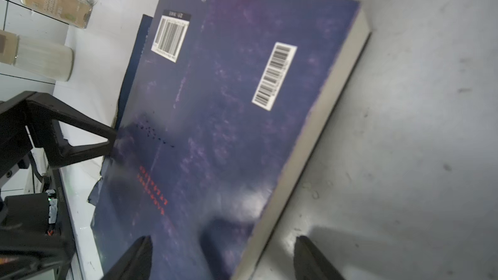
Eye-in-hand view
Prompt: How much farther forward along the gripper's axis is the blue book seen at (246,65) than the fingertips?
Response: 0.034 meters

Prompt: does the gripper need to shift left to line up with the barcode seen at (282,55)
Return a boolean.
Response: False

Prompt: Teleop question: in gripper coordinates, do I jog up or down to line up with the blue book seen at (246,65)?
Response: Up

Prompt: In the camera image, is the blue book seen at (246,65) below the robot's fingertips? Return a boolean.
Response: False

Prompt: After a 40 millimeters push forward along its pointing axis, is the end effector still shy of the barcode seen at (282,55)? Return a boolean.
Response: False

